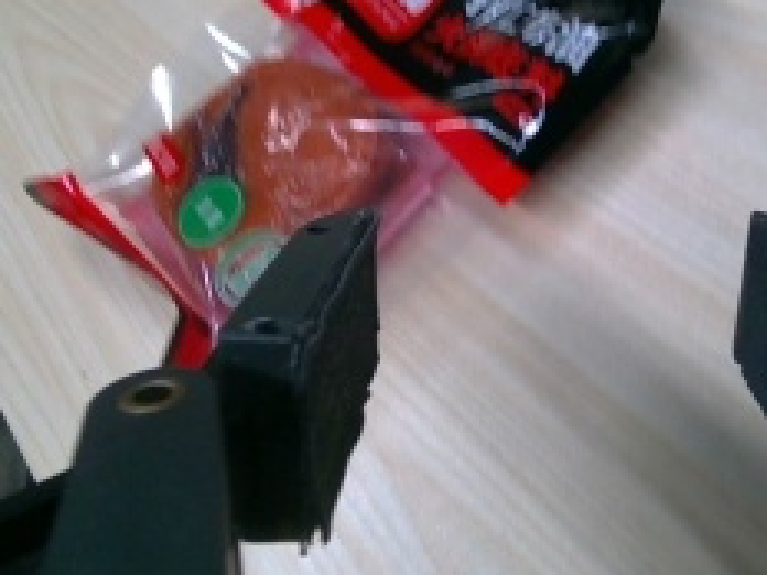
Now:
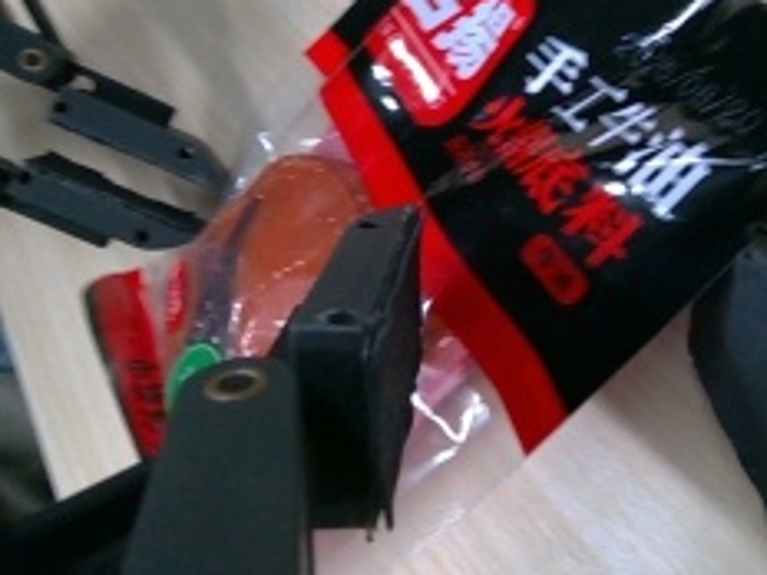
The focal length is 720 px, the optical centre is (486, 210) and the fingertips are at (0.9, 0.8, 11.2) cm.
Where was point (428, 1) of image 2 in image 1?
out of view
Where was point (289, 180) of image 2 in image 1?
[271, 75]
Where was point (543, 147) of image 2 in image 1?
[488, 43]
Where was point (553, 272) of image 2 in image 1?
[514, 112]
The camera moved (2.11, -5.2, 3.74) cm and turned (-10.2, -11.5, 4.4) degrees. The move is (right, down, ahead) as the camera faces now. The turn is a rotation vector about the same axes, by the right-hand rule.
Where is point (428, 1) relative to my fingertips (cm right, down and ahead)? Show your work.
Match in image 1: out of view, so can't triangulate
Estimated depth ≈ 14.0 cm
Right of the camera = (x - centre x) × depth / focal length = (428 - 486) × 14.0 / 720 = -1.1 cm
Down from the camera = (y - centre y) × depth / focal length = (1 - 210) × 14.0 / 720 = -4.1 cm
From the fingertips = (right, down, depth) - fingertips = (-1.1, -4.1, 14.0) - (0.9, 0.8, 11.2) = (-2.0, -4.9, 2.8) cm
Is that point where the fingertips would close? no
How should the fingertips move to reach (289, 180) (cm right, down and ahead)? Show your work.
Match in image 1: (271, 75)
Lens distortion: small
Corrected for the turn = (271, 75) rotated by (10.2, 11.5, -4.4) degrees = (401, -44)
Parallax in y = -44 - 180 = -224 px
Pixels from centre = -44 - 210 = -254 px
Depth = (focal length × move down - pixels from centre × move ahead) / parallax = (720 × (-5.2) - (-254) × 3.74) / (-224) = (-3744 - (-949.96)) / (-224) = -2794.04 / (-224) = 12.5 cm
Right of the camera = (x - centre x) × depth / focal length = (289 - 486) × 12.5 / 720 = -3.4 cm
Down from the camera = (y - centre y) × depth / focal length = (180 - 210) × 12.5 / 720 = -0.5 cm
From the fingertips = (right, down, depth) - fingertips = (-3.4, -0.5, 12.5) - (0.9, 0.8, 11.2) = (-4.3, -1.3, 1.3) cm
Is that point where the fingertips would close? no
